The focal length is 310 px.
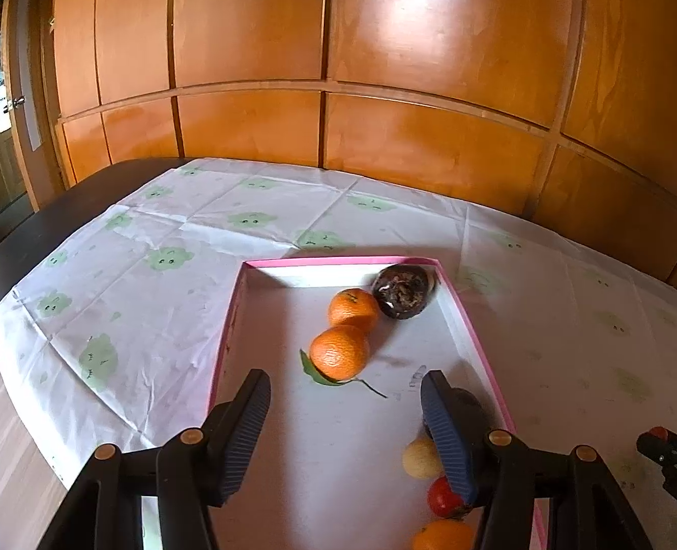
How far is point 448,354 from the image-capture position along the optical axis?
239mm

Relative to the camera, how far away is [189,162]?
1.935 feet

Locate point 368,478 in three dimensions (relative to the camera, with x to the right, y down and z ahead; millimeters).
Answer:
(18, 124, 161)

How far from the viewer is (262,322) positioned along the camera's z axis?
257mm

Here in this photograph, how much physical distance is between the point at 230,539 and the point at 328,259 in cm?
23.8

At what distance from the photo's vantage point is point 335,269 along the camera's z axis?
287 mm

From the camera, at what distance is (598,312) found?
29.5 centimetres

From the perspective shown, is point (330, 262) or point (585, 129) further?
point (585, 129)

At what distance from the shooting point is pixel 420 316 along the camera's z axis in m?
0.270

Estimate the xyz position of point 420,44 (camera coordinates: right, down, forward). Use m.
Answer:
(0.121, -0.353, 0.368)

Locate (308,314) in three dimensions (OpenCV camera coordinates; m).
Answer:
(-0.025, 0.034, 0.266)

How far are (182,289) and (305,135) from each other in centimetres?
37.5

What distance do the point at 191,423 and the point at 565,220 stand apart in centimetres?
59.2

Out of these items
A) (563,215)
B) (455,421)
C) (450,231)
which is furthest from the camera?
(563,215)

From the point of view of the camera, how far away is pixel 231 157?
2.018ft

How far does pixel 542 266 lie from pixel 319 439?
0.355 m

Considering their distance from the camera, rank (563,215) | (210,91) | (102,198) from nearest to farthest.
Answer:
(563,215), (102,198), (210,91)

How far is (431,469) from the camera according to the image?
14.5 cm

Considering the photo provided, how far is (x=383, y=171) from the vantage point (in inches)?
20.58

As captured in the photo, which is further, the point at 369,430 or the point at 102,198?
the point at 102,198

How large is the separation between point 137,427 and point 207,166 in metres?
0.525

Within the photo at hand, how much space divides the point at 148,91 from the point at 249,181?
0.444 metres

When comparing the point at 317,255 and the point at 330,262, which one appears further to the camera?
the point at 317,255
